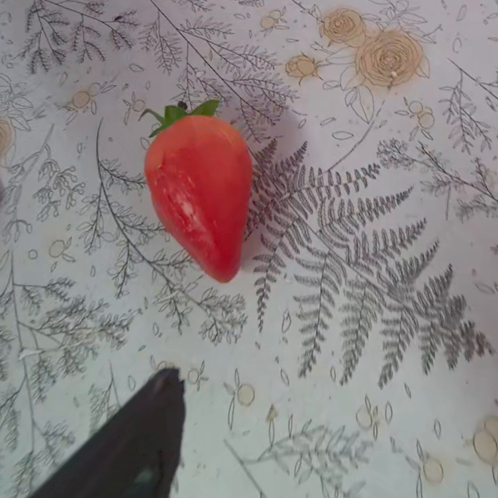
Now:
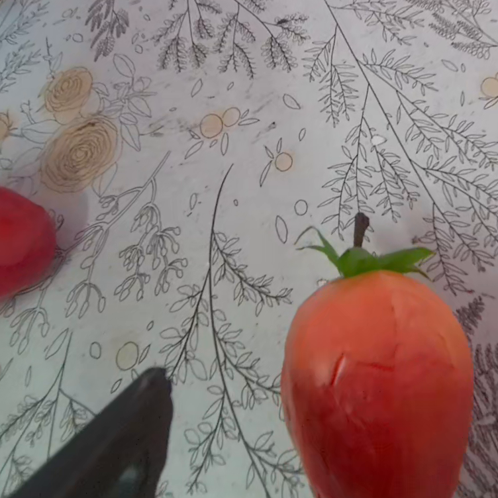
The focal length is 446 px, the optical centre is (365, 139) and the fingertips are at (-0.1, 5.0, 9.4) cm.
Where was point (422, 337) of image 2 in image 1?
[210, 134]
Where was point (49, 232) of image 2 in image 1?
out of view
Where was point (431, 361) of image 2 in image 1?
[216, 142]
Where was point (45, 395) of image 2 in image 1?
[3, 291]
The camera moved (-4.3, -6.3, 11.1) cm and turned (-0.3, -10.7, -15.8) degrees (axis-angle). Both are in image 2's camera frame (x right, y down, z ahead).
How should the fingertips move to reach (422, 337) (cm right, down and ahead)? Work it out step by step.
In image 1: (210, 134)
Lens distortion: small
Without the rotation = (210, 134) rotated by (0.3, 10.7, 15.8) degrees = (305, 103)
Shift in y = 103 - 337 = -234 px
Pixels from centre = 103 - 139 = -36 px
Depth = (focal length * move down - pixels from centre * move ahead) / shift = (446 * (-6.3) - (-36) * 11.1) / (-234) = (-2809.8 - (-399.6)) / (-234) = -2410.2 / (-234) = 10.3 cm
Right of the camera: about 1.3 cm
Down from the camera: about 4.3 cm
Offset = (right, down, depth) - fingertips = (1.3, 4.3, 10.3) - (-0.1, 5.0, 9.4) = (1.4, -0.7, 0.9) cm
Between the fingers? maybe
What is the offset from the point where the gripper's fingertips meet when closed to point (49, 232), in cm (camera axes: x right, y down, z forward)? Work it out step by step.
In image 1: out of view, so can't triangulate
Depth by eye: about 18.5 cm
Right of the camera: about -13.1 cm
Down from the camera: about 3.6 cm
Offset = (right, down, depth) - fingertips = (-13.1, 3.6, 18.5) - (-0.1, 5.0, 9.4) = (-13.0, -1.4, 9.1) cm
Between the fingers? no
